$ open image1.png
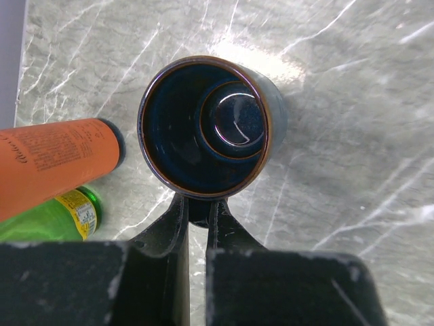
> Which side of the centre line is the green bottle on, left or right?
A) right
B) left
B)
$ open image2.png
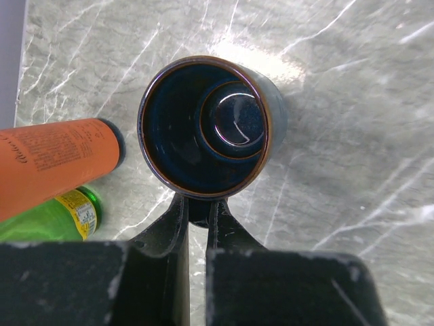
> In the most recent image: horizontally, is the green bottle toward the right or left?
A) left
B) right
A)
